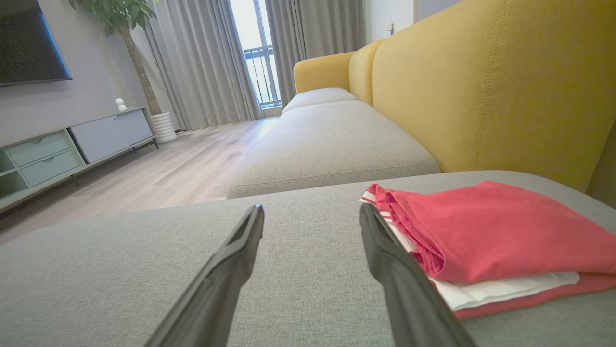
**Question:** the depth at pixel x=218, y=52, in mm?
**Answer:** 3260

**Question:** Relative to the camera, is pixel x=531, y=289 nearer than pixel x=83, y=52? Return a boolean.
**Answer:** True

**Question:** Camera distance of pixel x=152, y=308, in mm?
**Answer:** 225

**Question:** What's the camera depth reading for pixel x=359, y=84, in mm?
**Answer:** 1779

**Question:** Does pixel x=274, y=306 lie beyond 350 millimetres of the camera? Return a boolean.
**Answer:** False

**Question:** In three-dimensional space, how far apart are pixel x=359, y=84 and pixel x=83, y=52, in mm?
**Answer:** 2783

**Question:** Determine the distance from pixel x=331, y=282 to pixel x=274, y=306. (in mm)
**Answer:** 56

